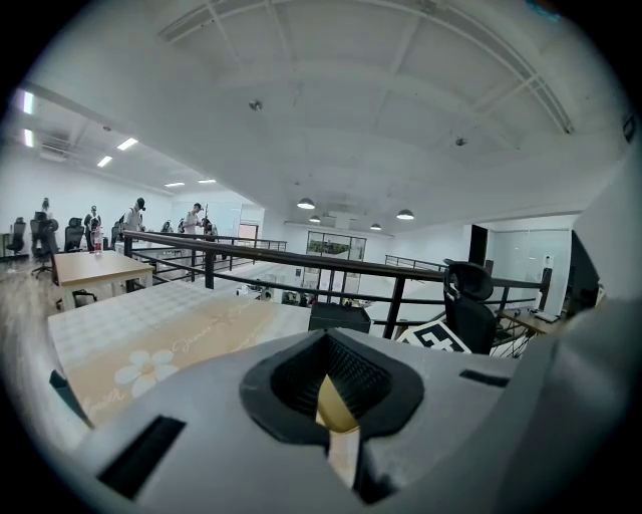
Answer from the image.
Which of these two is further from the camera: the surface at [392, 179], the bin @ [338, 316]?
[A] the bin @ [338, 316] [B] the surface at [392, 179]
B
Who is nearer to the camera, the surface at [390, 144] or the surface at [240, 251]?
[A] the surface at [240, 251] [B] the surface at [390, 144]
A
depth of the surface at [413, 166]
[A] 3.42 meters [B] 5.59 meters [C] 9.15 meters [D] 14.97 meters
A
Estimate, in the real 3D scene, the distance from the surface at [240, 251] to the bin @ [338, 316].
[A] 0.78 meters [B] 0.47 meters
A
What is the direct line distance between the surface at [413, 166] and the surface at [385, 124]?
[A] 2.32 meters [B] 1.62 meters
B
how far away is the surface at [385, 124] from the camera in this shot
[A] 4.46 meters [B] 8.45 meters [C] 2.36 meters
C
Which of these two is further from the camera: the surface at [207, 171], the surface at [315, 152]?
[A] the surface at [315, 152] [B] the surface at [207, 171]
A
